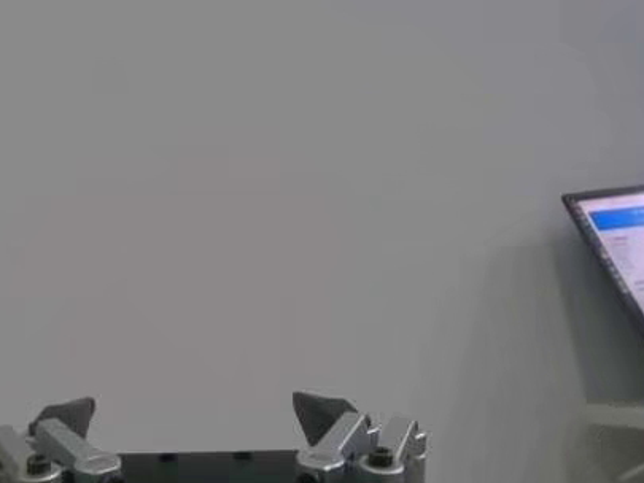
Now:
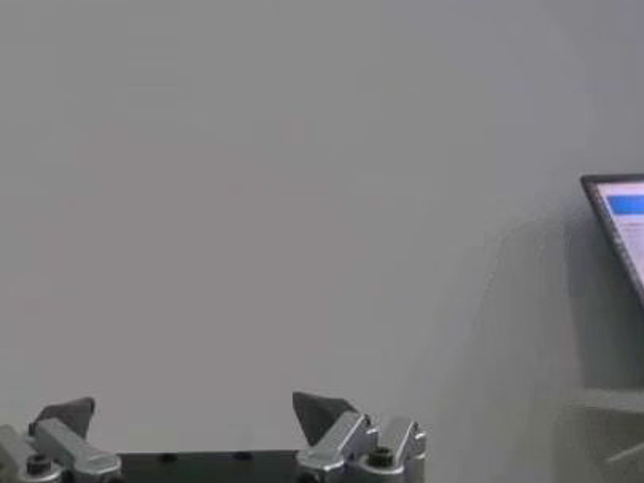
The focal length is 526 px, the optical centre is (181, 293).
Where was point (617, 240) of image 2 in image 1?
[604, 255]
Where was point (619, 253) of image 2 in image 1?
[607, 268]
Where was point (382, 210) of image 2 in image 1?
[370, 243]
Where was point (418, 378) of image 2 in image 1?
[423, 407]
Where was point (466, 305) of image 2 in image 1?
[463, 330]
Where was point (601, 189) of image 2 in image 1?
[583, 206]
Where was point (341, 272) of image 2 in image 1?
[335, 307]
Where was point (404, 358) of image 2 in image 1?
[406, 387]
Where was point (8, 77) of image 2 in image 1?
out of view
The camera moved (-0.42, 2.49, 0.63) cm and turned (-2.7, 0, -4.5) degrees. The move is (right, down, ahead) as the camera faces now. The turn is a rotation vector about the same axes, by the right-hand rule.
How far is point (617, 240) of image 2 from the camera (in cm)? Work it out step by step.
Same point in image 1: (604, 255)
Lens distortion: too large to triangulate
Depth by eye: about 53.4 cm
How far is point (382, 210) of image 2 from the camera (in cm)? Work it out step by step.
Same point in image 1: (370, 243)
Lens distortion: small
Corrected for the turn = (370, 243) rotated by (2.7, 0, 4.5) degrees = (375, 233)
Shift in y = 233 - 210 = 23 px
Pixels from centre = 233 - 293 = -60 px
Depth = (focal length * move down - pixels from centre * move ahead) / shift = (526 * 2.49 - (-60) * 0.63) / 23 = (1309.74 - (-37.8)) / 23 = 1347.54 / 23 = 58.6 cm
